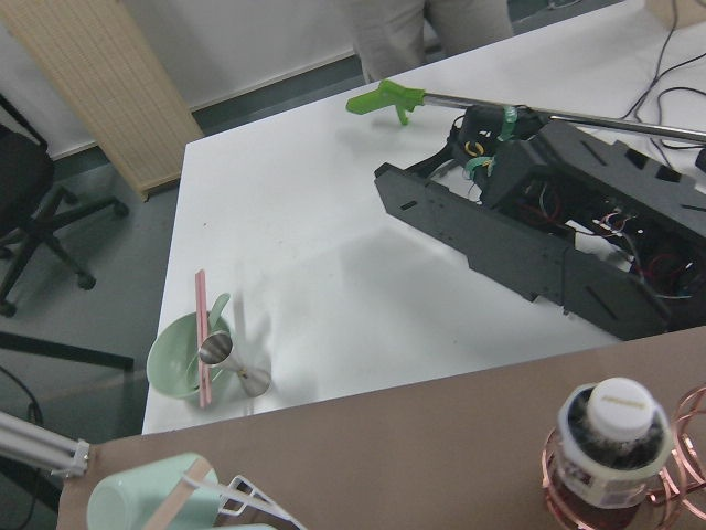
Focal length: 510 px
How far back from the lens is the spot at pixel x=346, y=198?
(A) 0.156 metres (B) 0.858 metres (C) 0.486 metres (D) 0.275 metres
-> B
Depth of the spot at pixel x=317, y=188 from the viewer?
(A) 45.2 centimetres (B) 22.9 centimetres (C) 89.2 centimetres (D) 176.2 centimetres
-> C
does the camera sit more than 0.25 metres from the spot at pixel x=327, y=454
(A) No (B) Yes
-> B
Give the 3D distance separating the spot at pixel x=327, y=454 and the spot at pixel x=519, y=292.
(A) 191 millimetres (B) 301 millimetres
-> B
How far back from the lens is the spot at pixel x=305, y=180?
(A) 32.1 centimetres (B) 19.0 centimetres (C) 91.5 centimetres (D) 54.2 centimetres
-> C
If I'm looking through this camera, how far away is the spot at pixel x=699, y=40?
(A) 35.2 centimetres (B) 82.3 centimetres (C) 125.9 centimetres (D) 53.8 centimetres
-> B
